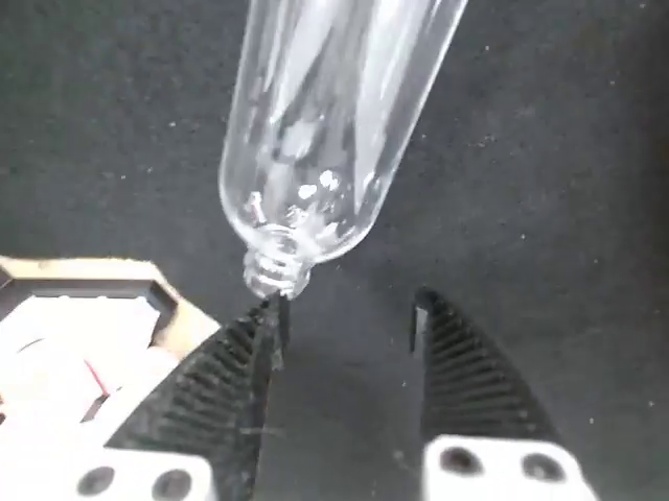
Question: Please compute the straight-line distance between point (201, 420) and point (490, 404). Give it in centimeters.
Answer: 5.5 cm.

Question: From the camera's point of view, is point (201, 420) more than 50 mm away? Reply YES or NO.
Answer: YES.

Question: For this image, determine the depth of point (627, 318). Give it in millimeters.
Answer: 156 mm.

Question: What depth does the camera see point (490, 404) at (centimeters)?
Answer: 9.0 cm.

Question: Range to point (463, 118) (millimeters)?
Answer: 129 mm.

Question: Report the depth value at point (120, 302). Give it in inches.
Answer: 6.7 in.

